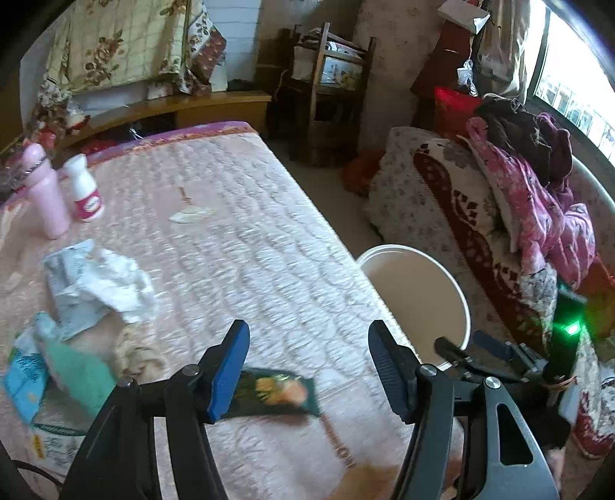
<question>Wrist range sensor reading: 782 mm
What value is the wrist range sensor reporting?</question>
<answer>782 mm</answer>
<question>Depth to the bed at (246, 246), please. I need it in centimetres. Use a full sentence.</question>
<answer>Along the camera's viewing axis, the bed at (246, 246) is 28.2 centimeters out.</answer>
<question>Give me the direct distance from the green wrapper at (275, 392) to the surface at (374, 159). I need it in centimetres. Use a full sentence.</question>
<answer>The estimated distance from the surface at (374, 159) to the green wrapper at (275, 392) is 127.2 centimeters.</answer>
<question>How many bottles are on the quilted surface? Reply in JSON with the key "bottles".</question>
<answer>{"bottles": 2}</answer>
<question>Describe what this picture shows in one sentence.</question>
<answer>Black gripper fingers reach over a pale quilted surface with bottles and crumpled wrappers on it, beside a white bucket and a floral-covered sofa piled with clothes.</answer>
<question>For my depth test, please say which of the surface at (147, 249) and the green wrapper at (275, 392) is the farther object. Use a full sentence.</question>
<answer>Of the surface at (147, 249) and the green wrapper at (275, 392), the one with the larger depth is the surface at (147, 249).</answer>
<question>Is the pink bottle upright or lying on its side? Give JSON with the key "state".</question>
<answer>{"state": "upright"}</answer>
